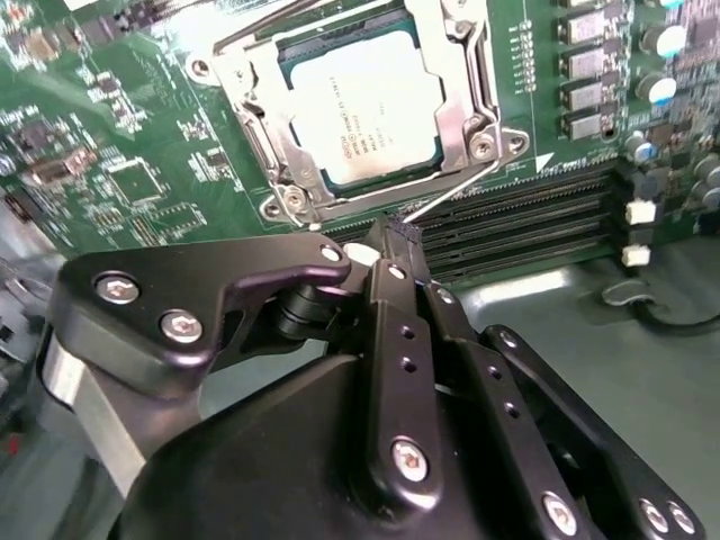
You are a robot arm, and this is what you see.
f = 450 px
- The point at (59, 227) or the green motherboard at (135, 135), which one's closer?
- The green motherboard at (135, 135)
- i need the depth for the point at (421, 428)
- 7.1 cm
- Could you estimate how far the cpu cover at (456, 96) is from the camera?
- 14.1 cm
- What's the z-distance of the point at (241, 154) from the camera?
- 16.1 cm
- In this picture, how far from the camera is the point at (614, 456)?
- 8.9 cm
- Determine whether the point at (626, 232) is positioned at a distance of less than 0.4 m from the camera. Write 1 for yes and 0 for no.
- 1
